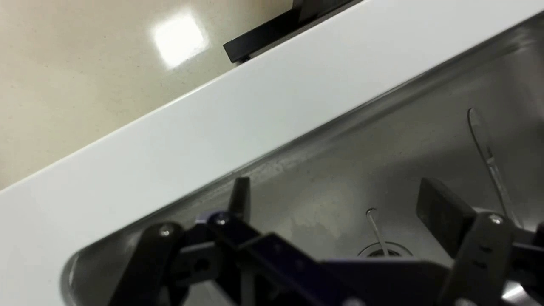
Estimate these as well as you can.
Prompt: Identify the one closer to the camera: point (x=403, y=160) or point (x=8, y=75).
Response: Point (x=403, y=160)

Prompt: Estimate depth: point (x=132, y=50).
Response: Approximately 144.3 centimetres

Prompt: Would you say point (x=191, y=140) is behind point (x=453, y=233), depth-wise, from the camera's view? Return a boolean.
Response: True

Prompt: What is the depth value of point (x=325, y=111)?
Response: Approximately 33.2 centimetres

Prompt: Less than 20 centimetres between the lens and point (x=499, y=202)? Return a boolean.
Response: False

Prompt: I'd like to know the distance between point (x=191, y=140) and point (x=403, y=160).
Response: Approximately 34.2 centimetres

